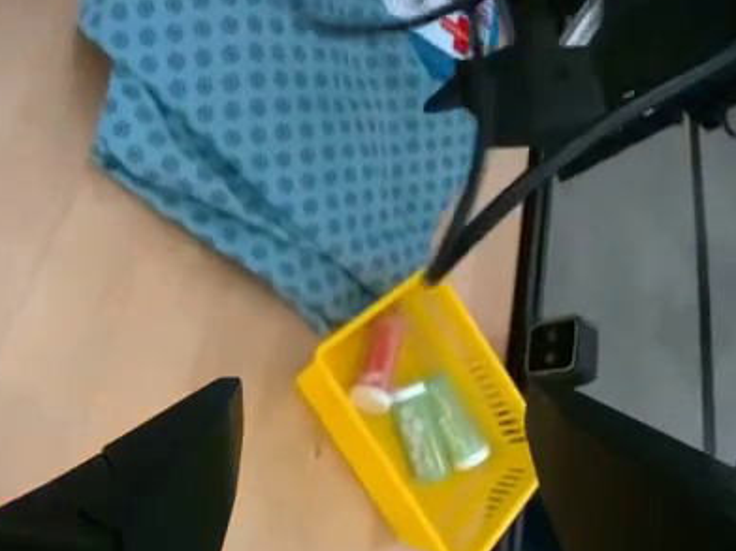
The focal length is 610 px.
Question: If I'm looking through this camera, how far away is the spot at pixel (87, 290)? Roughly is fine.
Answer: Approx. 0.33m

Question: Tell me how far into the scene the spot at pixel (42, 380) sits, measured from the camera. Roughly is fine.
Answer: Approx. 0.30m

Question: Work out how far the spot at pixel (200, 187) is from the camera's viewpoint. Roughly is fine.
Answer: Approx. 0.36m

Question: quick check: the spot at pixel (217, 260) or the spot at pixel (232, 546) closer to cam?
Answer: The spot at pixel (232, 546)

Question: the depth at the spot at pixel (181, 151)? Roughly is fine.
Answer: Approx. 0.36m

